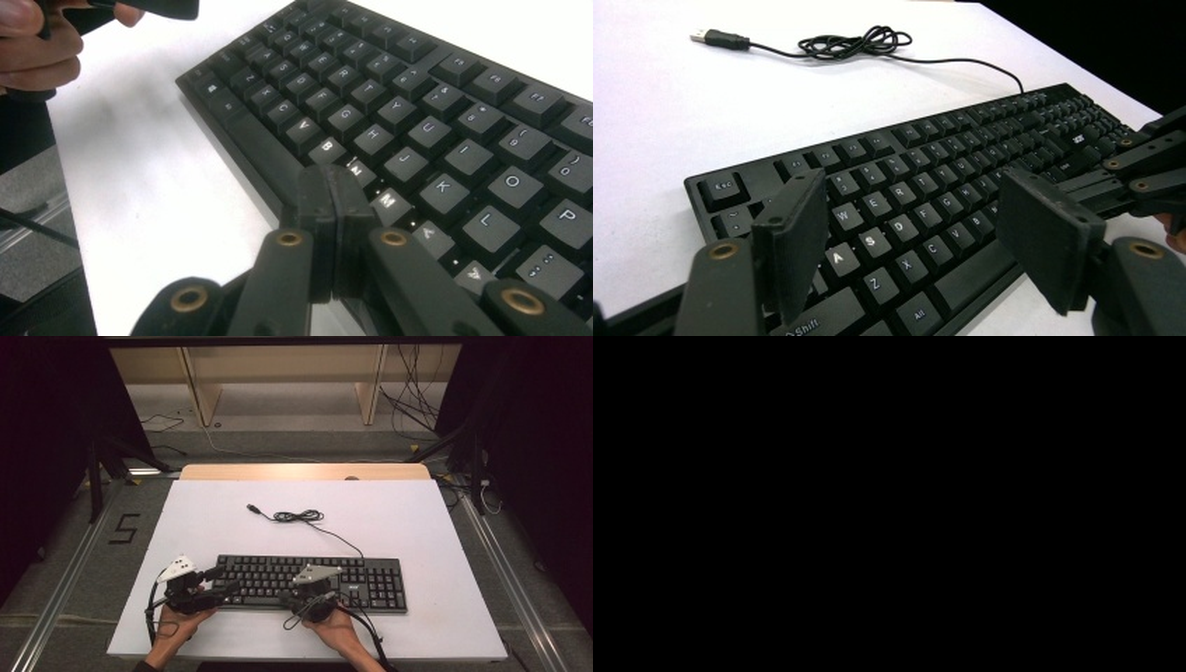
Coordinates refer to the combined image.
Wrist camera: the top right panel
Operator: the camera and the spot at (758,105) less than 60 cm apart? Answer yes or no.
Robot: yes
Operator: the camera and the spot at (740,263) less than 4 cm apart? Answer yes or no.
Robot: no
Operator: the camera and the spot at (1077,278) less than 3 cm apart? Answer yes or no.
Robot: no
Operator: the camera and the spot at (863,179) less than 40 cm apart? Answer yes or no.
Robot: yes
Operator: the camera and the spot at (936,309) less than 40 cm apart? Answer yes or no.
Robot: yes
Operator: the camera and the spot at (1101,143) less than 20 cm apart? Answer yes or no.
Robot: no
